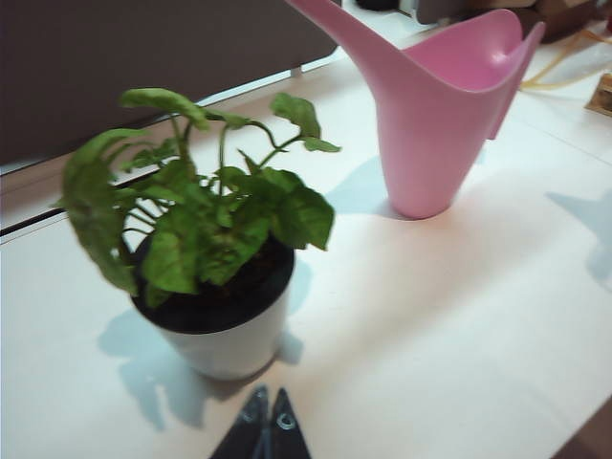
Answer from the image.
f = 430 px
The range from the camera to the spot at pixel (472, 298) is 47.2 centimetres.
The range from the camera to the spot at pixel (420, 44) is 49.7 centimetres.
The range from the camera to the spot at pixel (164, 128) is 72.8 centimetres.
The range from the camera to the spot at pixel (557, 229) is 54.1 centimetres.
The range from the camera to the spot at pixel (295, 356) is 42.8 centimetres.
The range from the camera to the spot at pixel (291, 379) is 41.1 centimetres.
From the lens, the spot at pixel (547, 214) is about 56.1 centimetres away.
